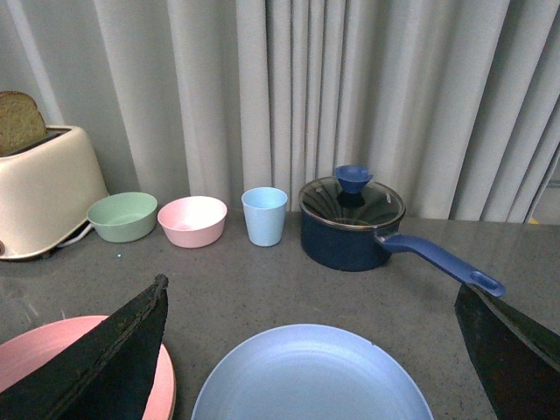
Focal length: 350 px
Would the jaws have to travel up or down in the wrist-cam image to be aimed directly at the light blue plate at 310,376?
=> Down
Robot self-check: advance 10cm in gripper direction; still short of the pink plate at 52,337?
=> Yes
Distance from the jaw tips to the light blue plate at 310,376 along the approach axis in centimetres?
=> Approximately 16.3cm
Should the end effector go left or right so it's aligned with the pink plate at 52,337?
=> Left
In order to align with the light blue plate at 310,376, should the arm translate left or right?
=> Right
Which one, up or down in the camera frame, makes the tool point straight at the pink plate at 52,337?
=> Down
